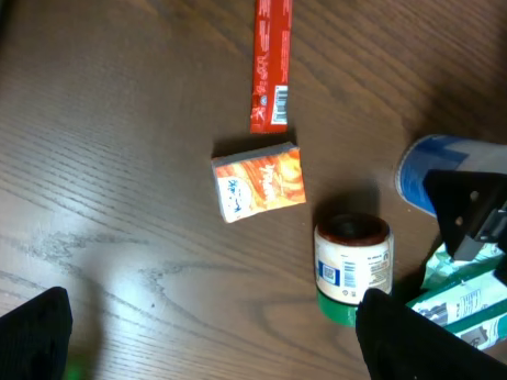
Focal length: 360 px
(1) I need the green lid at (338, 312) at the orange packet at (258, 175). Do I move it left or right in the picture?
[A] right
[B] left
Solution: [B] left
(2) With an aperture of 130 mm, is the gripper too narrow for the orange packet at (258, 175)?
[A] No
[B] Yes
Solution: [A] No
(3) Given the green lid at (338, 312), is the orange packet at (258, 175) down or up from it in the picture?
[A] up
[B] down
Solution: [A] up
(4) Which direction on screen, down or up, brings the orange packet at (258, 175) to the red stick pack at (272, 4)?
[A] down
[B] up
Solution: [B] up
